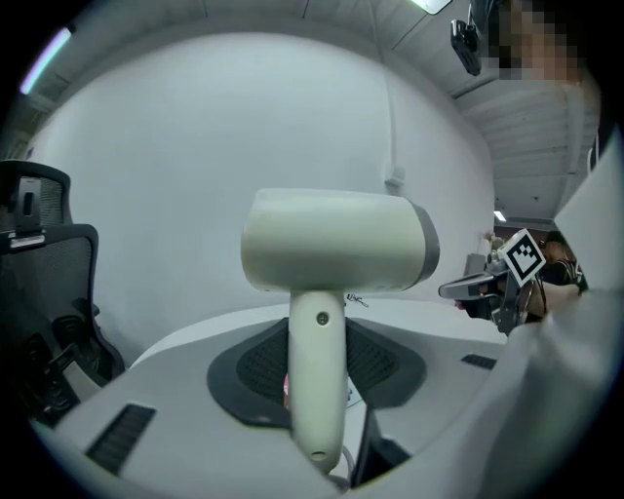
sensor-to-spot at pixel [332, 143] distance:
0.51 meters
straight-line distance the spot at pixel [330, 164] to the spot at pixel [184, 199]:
0.55 meters
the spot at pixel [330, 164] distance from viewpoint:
0.52 meters
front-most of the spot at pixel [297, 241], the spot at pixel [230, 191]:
the spot at pixel [297, 241]
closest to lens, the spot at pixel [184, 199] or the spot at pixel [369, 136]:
the spot at pixel [184, 199]
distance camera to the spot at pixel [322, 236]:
0.08 meters
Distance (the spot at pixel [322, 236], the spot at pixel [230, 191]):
0.51 meters
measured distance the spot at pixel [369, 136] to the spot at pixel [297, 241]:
0.73 meters
